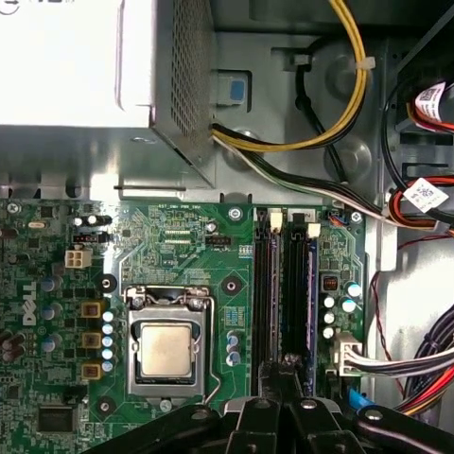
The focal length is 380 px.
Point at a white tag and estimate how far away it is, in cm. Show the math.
Position in the image: (423, 194)
Edge pixels: (413, 184), (436, 205)
Size in the image = √((436 - 413)² + (205 - 184)²) = 31 px
Real size ≈ 1.3 cm
Depth = focal length · real size / size in the image = 380 · 1.3 / 31 = 15.9 cm
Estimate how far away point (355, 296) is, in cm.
22.1
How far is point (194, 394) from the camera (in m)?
0.223
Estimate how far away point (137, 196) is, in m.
0.230
